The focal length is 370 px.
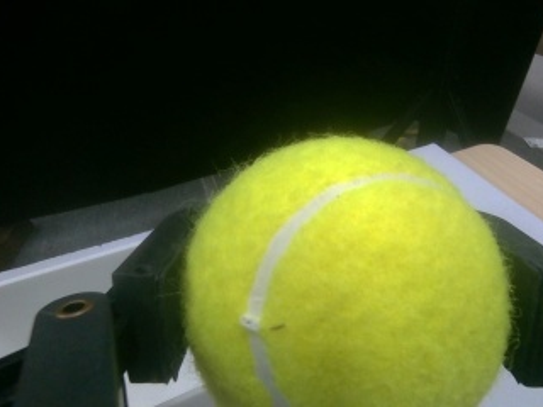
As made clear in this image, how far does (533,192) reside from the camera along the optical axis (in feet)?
1.265

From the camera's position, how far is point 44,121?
97.6cm

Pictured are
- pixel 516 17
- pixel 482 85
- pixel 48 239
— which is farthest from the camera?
pixel 48 239

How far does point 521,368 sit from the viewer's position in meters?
0.071

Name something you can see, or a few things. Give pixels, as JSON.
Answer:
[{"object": "ball", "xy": [348, 277]}]

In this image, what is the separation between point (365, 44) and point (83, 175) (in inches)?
35.86

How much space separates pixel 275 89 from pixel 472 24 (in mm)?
644

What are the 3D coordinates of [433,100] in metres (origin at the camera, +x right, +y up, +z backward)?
(0.599, 0.379, -1.320)

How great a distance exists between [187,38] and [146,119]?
25.4cm

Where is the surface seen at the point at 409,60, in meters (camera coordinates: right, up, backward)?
(0.439, 0.454, -1.136)

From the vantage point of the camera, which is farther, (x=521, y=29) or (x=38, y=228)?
(x=38, y=228)

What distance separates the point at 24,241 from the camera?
1312mm

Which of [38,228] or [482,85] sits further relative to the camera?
[38,228]

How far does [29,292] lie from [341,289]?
20.4 cm

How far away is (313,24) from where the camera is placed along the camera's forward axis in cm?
97.4

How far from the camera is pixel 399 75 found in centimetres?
117.1

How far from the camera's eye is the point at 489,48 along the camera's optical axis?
108.8cm

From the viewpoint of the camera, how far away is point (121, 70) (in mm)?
939
